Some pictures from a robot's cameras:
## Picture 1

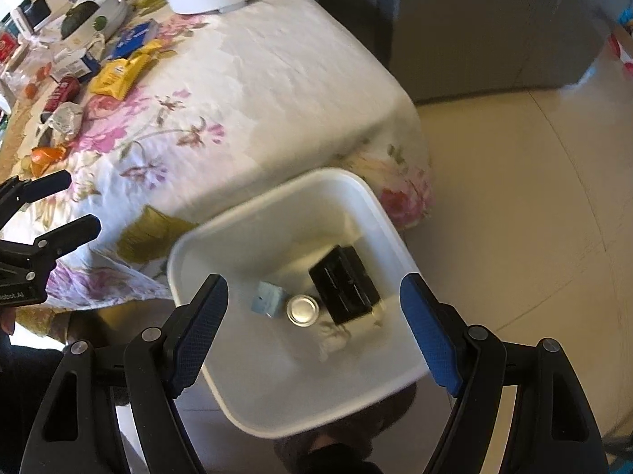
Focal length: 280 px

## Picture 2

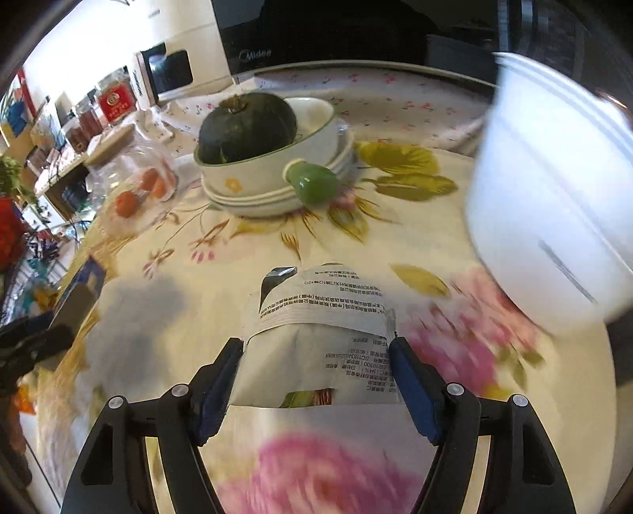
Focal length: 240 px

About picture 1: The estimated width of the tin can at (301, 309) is 5 centimetres.
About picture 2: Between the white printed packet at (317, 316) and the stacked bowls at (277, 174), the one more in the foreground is the white printed packet.
